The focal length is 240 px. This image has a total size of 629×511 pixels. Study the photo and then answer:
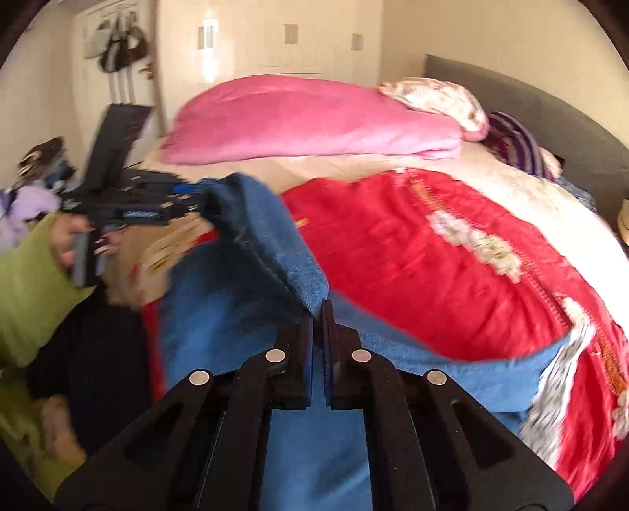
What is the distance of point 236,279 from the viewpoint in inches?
10.46

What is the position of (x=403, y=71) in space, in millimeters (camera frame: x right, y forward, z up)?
(969, 1968, 1945)

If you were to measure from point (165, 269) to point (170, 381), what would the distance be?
17.8cm

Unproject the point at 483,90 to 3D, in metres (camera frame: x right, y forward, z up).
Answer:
(1.375, 1.272, 1.301)

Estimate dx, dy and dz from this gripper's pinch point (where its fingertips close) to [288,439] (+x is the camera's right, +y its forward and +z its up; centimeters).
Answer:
(-2.2, 2.8, -12.2)

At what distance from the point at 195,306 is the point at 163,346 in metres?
0.059

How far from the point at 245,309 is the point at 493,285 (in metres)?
0.344

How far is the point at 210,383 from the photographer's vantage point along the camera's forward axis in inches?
2.53

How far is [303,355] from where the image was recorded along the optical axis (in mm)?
86

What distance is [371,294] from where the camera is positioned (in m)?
0.283

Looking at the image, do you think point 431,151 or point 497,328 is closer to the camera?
point 497,328

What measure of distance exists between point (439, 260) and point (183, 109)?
965mm

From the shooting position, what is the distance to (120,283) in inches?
12.16

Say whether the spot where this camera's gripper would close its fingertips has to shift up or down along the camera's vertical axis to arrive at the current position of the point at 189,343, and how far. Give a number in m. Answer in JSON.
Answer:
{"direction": "down", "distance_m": 0.058}

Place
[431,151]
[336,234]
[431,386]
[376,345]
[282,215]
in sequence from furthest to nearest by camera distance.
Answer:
1. [431,151]
2. [336,234]
3. [376,345]
4. [282,215]
5. [431,386]

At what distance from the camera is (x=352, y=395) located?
0.221ft

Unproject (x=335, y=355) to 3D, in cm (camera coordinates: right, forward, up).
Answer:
(0.8, 8.4, -3.9)

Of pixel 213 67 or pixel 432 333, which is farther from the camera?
pixel 213 67

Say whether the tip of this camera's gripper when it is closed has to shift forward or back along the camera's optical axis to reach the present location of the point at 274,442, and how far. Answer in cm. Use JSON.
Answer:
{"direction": "forward", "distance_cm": 2.6}

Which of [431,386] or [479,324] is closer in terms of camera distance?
[431,386]

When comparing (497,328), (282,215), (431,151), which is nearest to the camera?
(282,215)

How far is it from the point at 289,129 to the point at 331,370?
2.168ft

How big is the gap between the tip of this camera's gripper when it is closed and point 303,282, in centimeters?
2.1

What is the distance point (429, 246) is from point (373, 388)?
1.058 feet

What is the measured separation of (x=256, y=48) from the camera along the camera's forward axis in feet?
5.111

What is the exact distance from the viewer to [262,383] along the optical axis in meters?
0.066

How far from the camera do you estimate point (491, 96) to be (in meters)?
1.239
